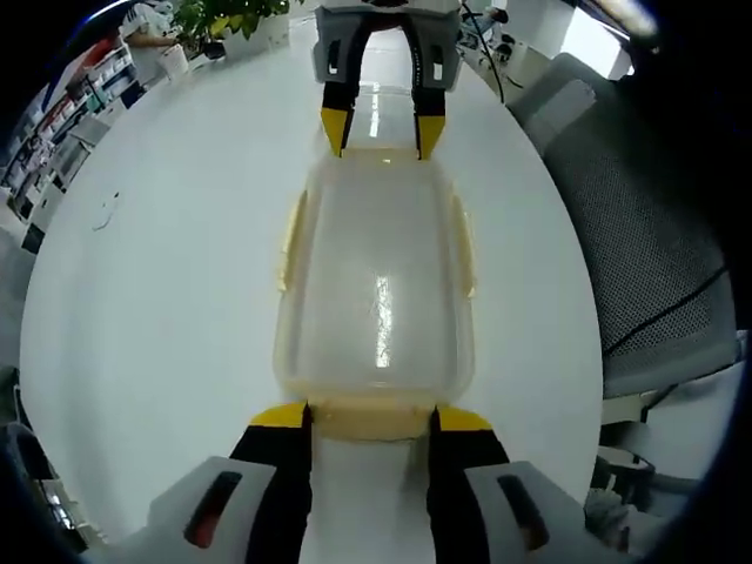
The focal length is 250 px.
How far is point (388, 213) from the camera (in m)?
0.181
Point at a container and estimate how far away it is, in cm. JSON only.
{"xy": [377, 279], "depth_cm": 16.2}
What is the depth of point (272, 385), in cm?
13.7
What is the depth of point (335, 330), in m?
0.150
